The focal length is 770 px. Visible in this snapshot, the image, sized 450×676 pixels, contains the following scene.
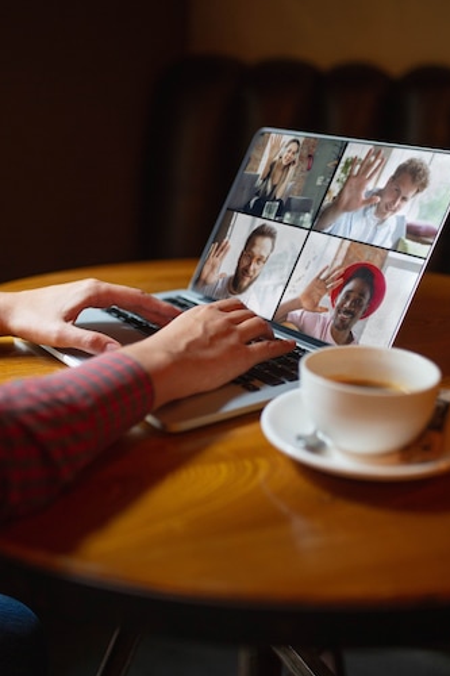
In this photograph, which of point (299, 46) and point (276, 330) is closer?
point (276, 330)

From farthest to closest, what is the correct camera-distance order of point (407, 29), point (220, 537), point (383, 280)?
1. point (407, 29)
2. point (383, 280)
3. point (220, 537)

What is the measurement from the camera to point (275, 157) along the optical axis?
1.20 meters

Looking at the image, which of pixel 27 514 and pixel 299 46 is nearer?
pixel 27 514

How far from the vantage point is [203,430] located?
80cm

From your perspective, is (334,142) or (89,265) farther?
(89,265)

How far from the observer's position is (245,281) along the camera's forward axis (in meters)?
1.16

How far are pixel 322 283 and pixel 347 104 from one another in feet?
4.09

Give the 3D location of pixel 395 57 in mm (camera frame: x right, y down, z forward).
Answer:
(511, -841, 2279)

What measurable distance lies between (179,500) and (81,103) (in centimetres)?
186

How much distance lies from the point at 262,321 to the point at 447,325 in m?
0.41

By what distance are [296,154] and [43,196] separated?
1.28 m

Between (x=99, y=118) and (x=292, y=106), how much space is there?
1.96 ft

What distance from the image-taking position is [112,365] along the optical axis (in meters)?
0.76

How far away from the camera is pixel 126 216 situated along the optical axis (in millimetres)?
2512

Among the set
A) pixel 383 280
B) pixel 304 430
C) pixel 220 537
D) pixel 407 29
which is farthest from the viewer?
pixel 407 29

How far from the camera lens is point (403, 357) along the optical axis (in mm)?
764

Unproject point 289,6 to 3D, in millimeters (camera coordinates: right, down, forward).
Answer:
(208, -1063, 2430)

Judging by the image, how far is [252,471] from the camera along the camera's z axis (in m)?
0.72

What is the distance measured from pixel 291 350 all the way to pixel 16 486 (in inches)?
17.4

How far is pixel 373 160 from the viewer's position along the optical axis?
3.48ft

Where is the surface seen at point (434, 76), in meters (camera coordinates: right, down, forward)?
(0.58, -0.72, 2.09)

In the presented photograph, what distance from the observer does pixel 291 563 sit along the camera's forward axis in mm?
587
